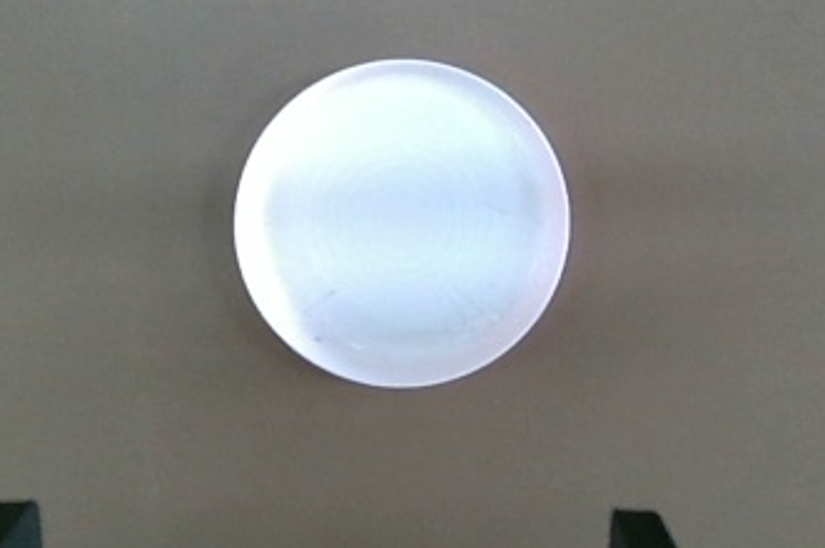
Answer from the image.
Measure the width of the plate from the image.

about 0.185 meters

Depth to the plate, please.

about 0.542 meters

